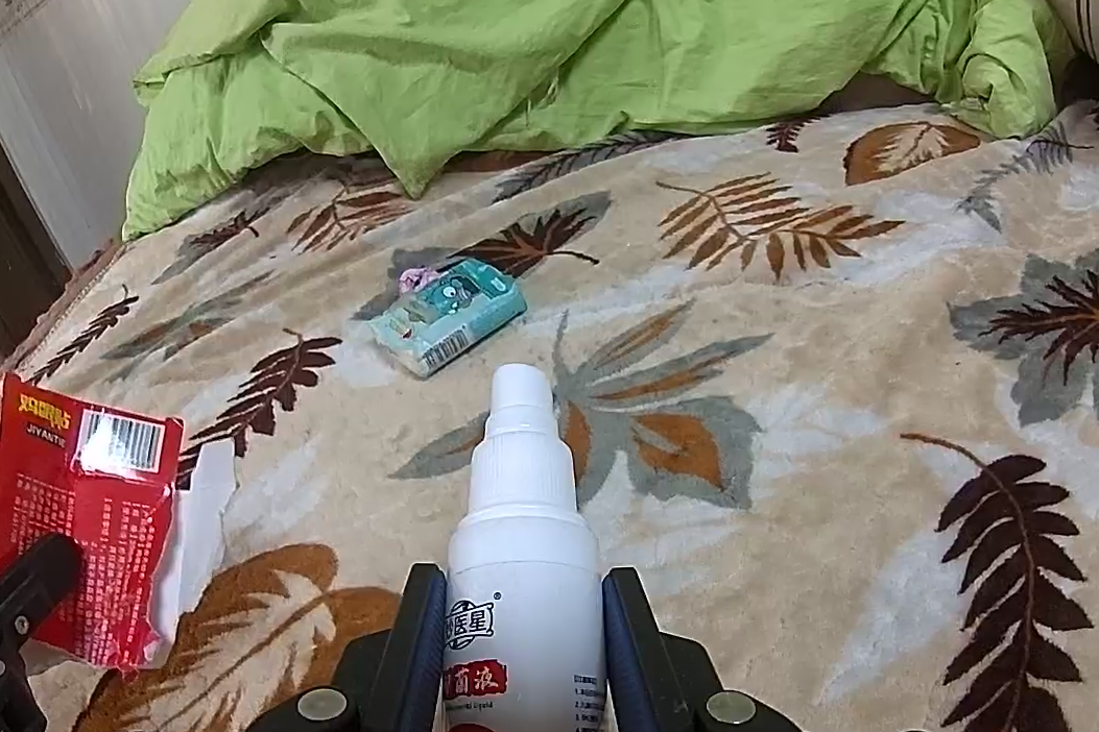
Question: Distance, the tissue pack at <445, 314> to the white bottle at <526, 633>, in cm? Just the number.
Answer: 26.0

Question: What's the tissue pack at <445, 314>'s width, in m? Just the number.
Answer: 0.081

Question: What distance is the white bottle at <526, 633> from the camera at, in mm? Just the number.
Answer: 101

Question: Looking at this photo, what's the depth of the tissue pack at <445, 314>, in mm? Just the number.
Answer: 342

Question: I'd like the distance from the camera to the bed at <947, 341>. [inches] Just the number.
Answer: 9.9

